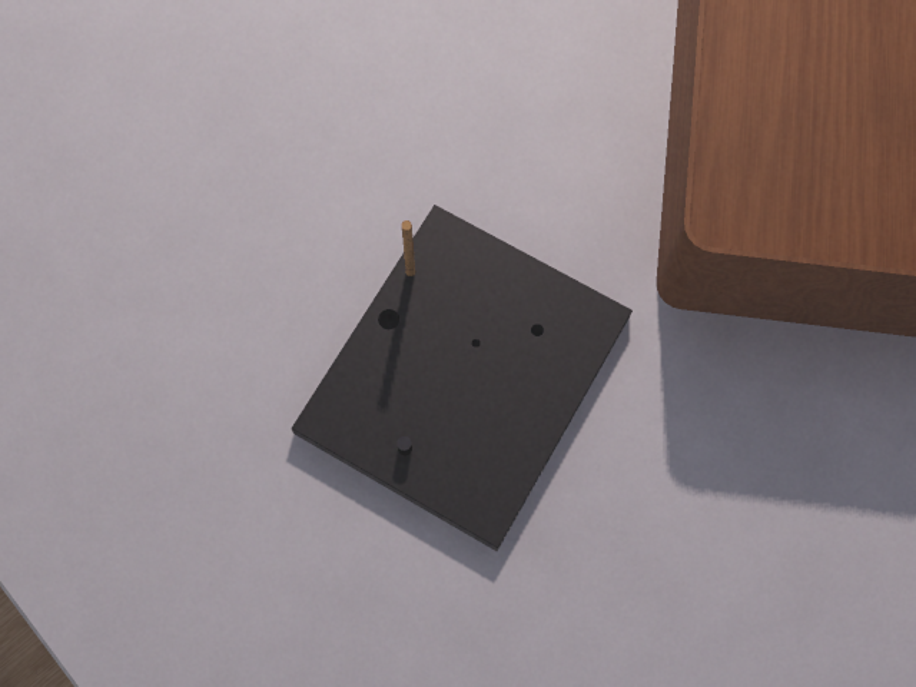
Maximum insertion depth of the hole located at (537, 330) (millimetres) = 7
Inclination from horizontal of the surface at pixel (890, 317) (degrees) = 90
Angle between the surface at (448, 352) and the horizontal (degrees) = 0
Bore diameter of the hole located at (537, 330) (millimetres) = 7
